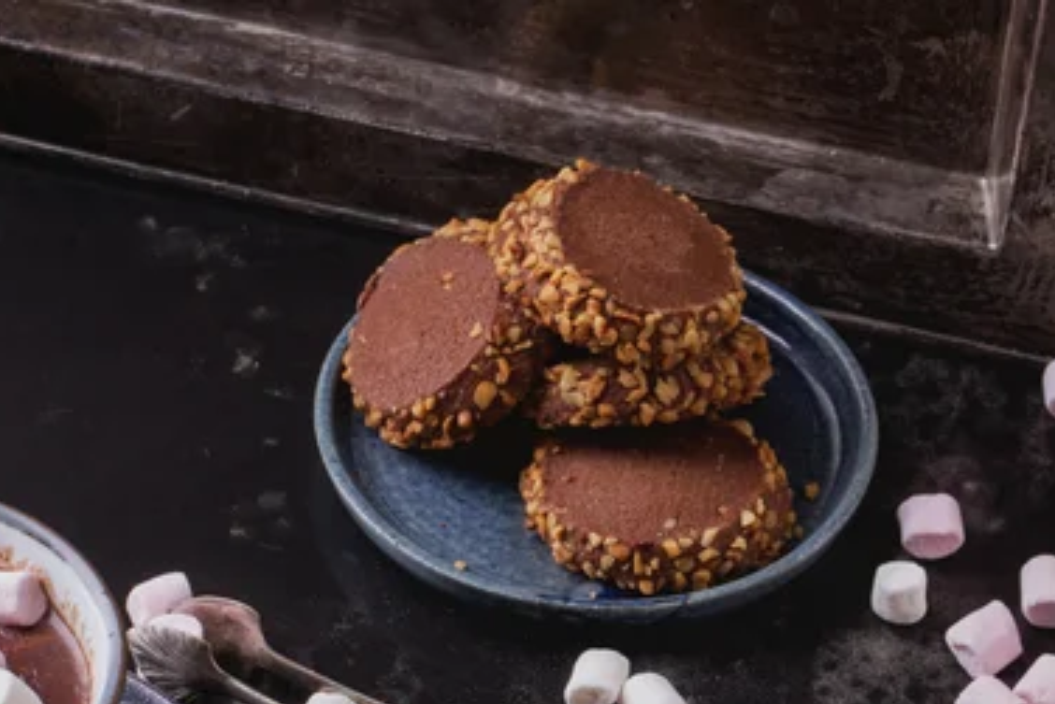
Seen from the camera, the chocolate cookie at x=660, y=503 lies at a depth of 782 mm.
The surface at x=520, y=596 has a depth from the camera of 773 mm.
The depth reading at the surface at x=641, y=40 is 867 mm.
